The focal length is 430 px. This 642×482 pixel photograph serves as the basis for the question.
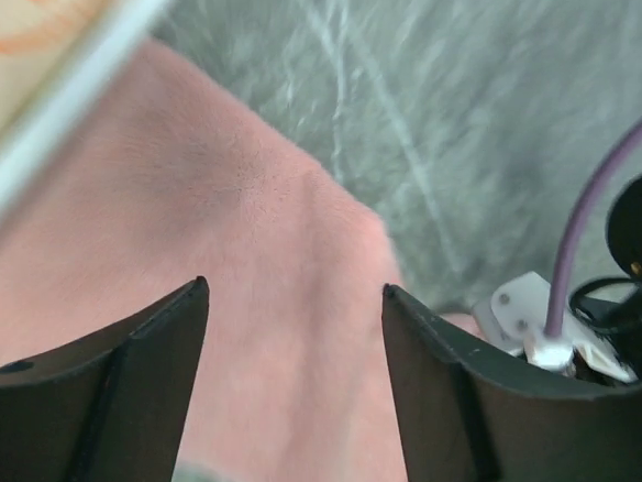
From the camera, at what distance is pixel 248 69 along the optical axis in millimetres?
240

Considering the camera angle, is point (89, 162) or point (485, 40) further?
point (485, 40)

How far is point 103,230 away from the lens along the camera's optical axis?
0.21 meters

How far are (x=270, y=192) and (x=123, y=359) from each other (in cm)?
17.8

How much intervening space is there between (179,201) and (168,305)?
125mm

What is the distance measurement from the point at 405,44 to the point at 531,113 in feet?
0.45

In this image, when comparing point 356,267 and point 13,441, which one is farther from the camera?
point 356,267

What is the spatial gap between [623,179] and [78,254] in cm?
48.2

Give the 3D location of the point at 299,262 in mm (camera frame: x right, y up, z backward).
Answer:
(-13, -13, -260)

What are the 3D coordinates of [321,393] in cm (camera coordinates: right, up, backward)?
(0.0, -9.5, -26.7)

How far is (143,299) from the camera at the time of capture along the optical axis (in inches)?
8.77

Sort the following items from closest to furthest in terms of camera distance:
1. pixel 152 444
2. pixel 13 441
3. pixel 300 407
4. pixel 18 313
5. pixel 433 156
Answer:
pixel 13 441 → pixel 152 444 → pixel 18 313 → pixel 300 407 → pixel 433 156

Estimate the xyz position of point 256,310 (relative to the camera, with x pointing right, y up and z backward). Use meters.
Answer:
(-0.037, -0.040, -0.248)

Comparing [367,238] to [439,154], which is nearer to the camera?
[367,238]

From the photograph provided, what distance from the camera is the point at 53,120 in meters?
0.19

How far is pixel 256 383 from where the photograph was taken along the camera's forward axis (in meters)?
0.25

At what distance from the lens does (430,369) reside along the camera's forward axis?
0.298 ft

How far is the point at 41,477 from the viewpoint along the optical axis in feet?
0.20

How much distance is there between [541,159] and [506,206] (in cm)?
5.8

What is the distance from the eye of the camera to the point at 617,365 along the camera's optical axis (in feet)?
0.78

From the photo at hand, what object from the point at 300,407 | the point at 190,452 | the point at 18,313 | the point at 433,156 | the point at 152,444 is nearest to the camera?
the point at 152,444

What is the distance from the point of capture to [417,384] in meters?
0.10
